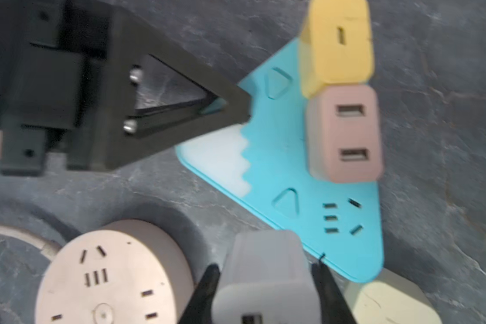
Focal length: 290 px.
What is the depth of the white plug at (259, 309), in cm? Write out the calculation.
True span ≈ 2.5 cm
Opposite edges: (212, 311), (320, 307)
Span in the image = √((320 - 212)² + (311 - 307)²) = 108 px
Depth = focal length × true span / span in the image = 290 × 2.5 / 108 = 6.7 cm
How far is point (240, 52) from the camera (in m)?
0.218
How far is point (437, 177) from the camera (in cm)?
19.1
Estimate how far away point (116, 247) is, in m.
0.190
